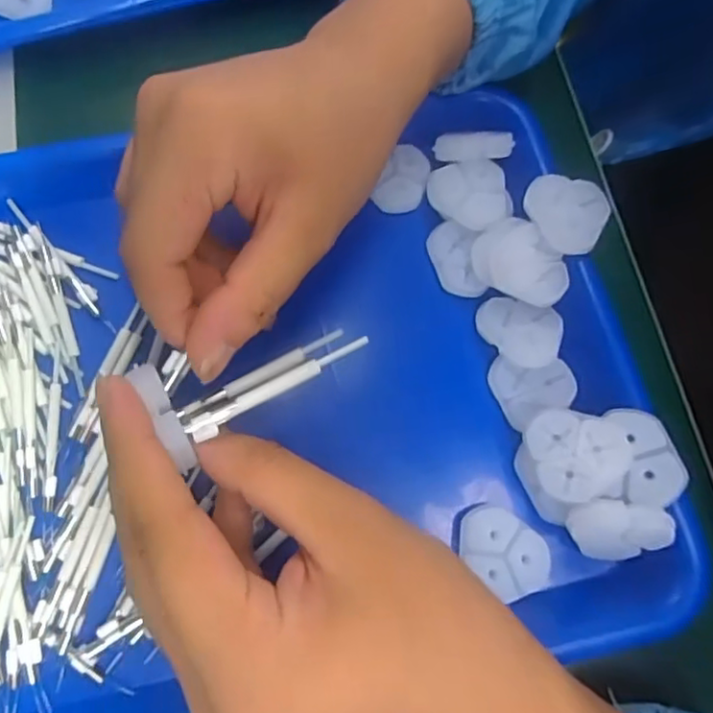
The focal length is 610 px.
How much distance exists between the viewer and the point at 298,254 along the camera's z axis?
0.661ft

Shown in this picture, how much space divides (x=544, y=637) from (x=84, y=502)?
0.186 meters

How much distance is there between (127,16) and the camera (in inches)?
11.54

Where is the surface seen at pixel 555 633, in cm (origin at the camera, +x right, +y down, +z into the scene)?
(7.2, 10.3, 26.0)

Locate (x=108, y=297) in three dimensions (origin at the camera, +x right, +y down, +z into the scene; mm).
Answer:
(-116, -28, 268)

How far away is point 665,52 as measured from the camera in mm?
330

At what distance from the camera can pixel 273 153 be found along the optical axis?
0.186m

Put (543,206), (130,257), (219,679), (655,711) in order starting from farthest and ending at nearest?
(543,206), (655,711), (130,257), (219,679)

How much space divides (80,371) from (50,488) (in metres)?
0.051

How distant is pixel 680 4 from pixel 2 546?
388 millimetres

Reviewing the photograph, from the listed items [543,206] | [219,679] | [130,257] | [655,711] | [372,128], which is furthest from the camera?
[543,206]

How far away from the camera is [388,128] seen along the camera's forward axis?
0.711ft

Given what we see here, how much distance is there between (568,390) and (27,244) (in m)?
0.253

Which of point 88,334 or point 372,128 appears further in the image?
point 88,334

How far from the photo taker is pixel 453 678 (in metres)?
0.174

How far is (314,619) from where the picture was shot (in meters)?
0.168

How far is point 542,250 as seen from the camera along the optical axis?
286 millimetres

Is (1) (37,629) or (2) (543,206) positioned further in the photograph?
(2) (543,206)

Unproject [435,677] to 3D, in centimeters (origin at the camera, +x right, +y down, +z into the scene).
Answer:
(1.8, 8.2, 17.3)

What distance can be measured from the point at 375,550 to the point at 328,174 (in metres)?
0.119

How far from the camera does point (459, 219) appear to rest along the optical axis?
296 millimetres

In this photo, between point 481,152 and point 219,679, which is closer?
point 219,679
